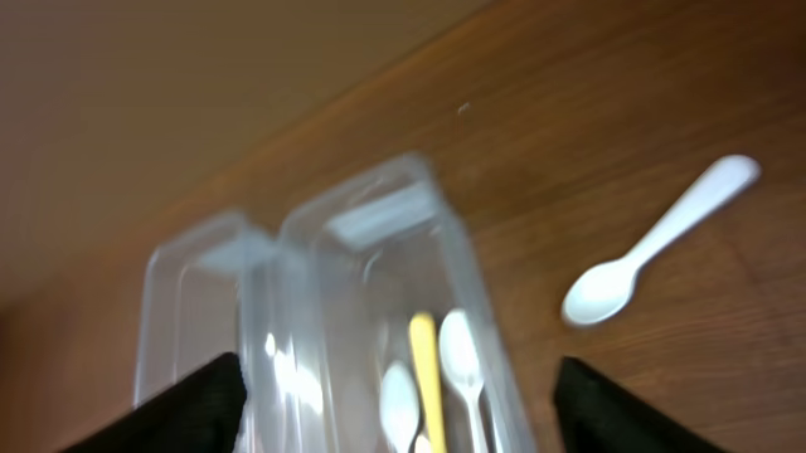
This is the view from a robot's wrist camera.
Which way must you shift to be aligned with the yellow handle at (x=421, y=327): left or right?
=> right
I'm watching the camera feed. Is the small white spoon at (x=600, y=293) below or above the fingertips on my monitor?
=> Above.
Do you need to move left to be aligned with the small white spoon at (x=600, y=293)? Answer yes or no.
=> No.
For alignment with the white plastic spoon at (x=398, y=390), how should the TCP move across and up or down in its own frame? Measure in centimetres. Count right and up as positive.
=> (-0.2, -19.2)
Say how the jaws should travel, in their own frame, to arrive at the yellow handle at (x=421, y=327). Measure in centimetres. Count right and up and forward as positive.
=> (1.7, -14.7, 20.1)
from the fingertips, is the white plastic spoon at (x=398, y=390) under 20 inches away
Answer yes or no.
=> Yes.
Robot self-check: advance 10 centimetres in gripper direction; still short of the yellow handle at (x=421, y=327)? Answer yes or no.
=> Yes.
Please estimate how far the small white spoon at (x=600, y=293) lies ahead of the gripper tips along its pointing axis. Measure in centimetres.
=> 17.4
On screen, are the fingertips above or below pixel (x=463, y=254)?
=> Below.
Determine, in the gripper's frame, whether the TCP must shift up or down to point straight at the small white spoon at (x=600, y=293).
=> down
